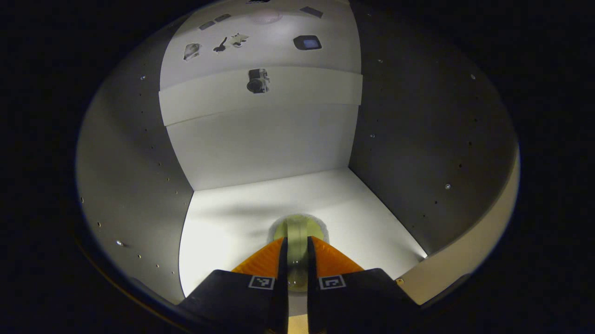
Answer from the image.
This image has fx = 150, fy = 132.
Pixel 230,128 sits 22 centimeters from the camera.
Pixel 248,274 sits 6 centimeters from the camera.
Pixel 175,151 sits 20 centimeters from the camera.
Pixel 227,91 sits 18 centimeters from the camera.
